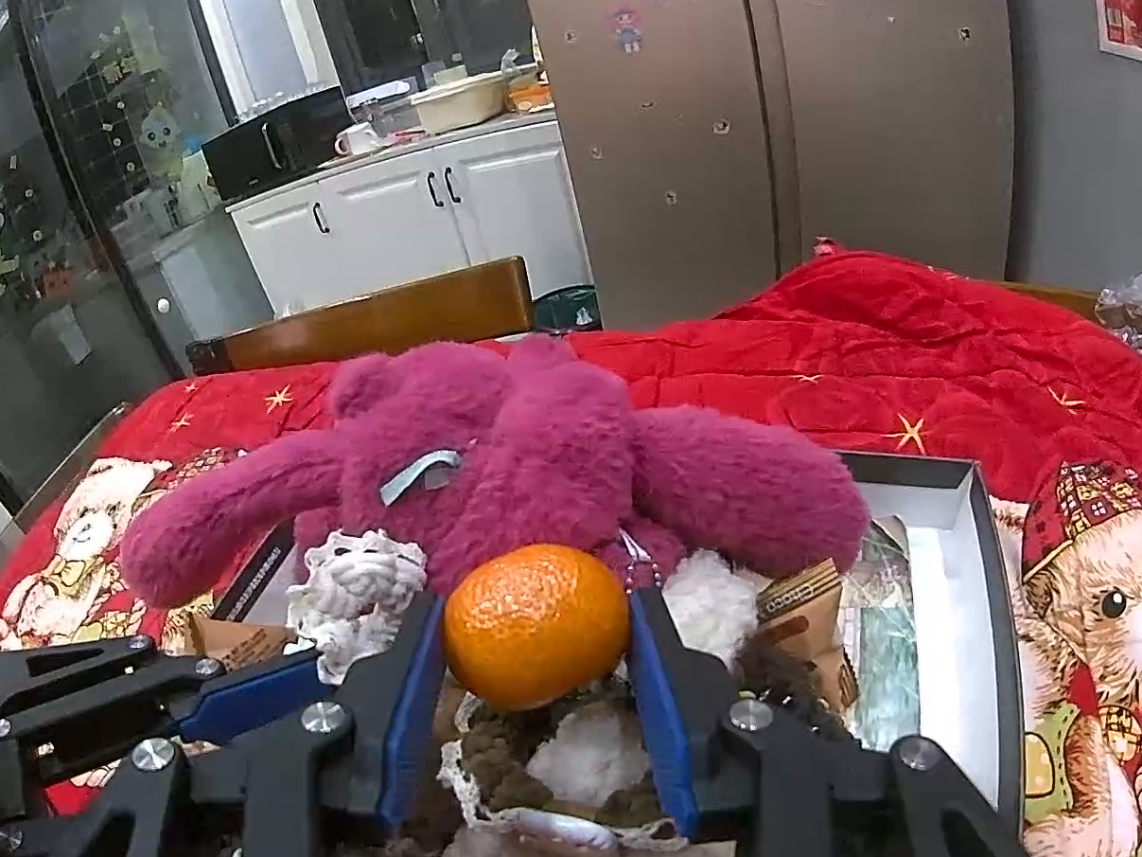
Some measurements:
With the gripper opened to 0.02m, will the orange tangerine fit between the fingers?
(A) Yes (B) No
(B)

What's the depth to the orange tangerine?
(A) 0.049m (B) 0.034m (C) 0.104m (D) 0.072m
(C)

